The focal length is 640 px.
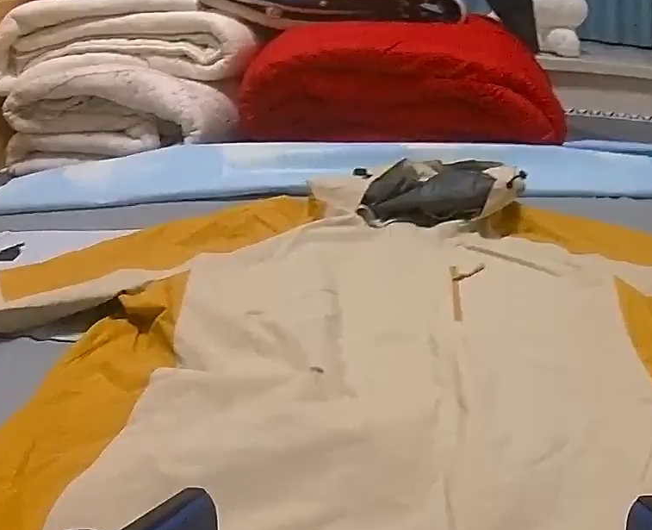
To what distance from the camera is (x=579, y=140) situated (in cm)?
123.9

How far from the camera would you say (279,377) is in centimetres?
51.2

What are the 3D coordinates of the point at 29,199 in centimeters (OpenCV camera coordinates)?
(-55.1, -13.3, 110.5)

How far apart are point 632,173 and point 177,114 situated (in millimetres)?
795

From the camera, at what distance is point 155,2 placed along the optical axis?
116.3cm

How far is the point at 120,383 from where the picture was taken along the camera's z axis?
0.54 metres

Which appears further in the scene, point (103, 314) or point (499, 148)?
point (499, 148)

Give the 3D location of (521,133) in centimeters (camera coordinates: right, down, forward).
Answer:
(32.2, -22.9, 103.9)

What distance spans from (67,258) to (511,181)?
58.1 centimetres

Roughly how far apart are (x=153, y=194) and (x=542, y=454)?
2.710ft

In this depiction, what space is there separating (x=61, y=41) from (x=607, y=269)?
115.0 cm

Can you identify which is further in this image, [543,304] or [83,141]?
[83,141]

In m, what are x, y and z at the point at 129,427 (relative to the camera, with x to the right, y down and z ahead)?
(-0.155, 0.121, 0.473)

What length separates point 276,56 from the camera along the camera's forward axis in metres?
1.09

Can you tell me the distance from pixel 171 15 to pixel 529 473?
1.08m

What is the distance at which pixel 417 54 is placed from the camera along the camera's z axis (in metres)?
1.01

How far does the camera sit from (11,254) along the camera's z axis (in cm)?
91.4

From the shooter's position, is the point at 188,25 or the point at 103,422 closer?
the point at 103,422

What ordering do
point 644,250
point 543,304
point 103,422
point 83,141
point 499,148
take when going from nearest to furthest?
1. point 103,422
2. point 543,304
3. point 644,250
4. point 499,148
5. point 83,141

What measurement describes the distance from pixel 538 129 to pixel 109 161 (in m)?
0.76

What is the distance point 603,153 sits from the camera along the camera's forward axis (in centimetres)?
102.9

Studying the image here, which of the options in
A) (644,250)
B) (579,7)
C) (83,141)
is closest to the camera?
(644,250)

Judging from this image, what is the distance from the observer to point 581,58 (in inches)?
57.00
